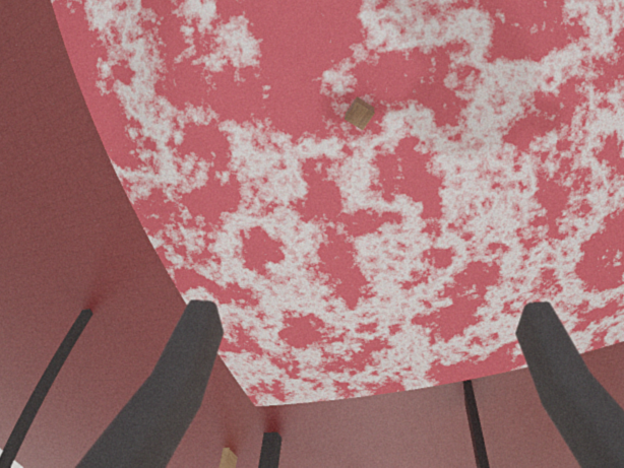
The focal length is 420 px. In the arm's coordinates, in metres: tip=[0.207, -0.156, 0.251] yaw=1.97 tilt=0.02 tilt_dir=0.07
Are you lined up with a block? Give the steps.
Block: at (359, 113)
Going straight down, the gripper lands at: (366, 100)
Error right in the image ≈ -0.007 m
Error up in the image ≈ -0.006 m
Image right, in the arm's axes = (cos(yaw), sin(yaw)) = (cos(1.97), sin(1.97)) = (-0.389, 0.921)
Image up, in the arm's axes = (-sin(yaw), cos(yaw)) = (-0.921, -0.389)
Move = error right × image right + error up × image up = -0.007 × (-0.389, 0.921) + (-0.006) × (-0.921, -0.389) = (0.008, -0.004) m
Target = tip + move = (0.207, -0.156) + (0.008, -0.004) = (0.215, -0.160) m
Length of the move = √(0.008² + (-0.004)²) = 0.009 m
Lined up (within 0.02 m)? 0.009 < 0.02, so yes
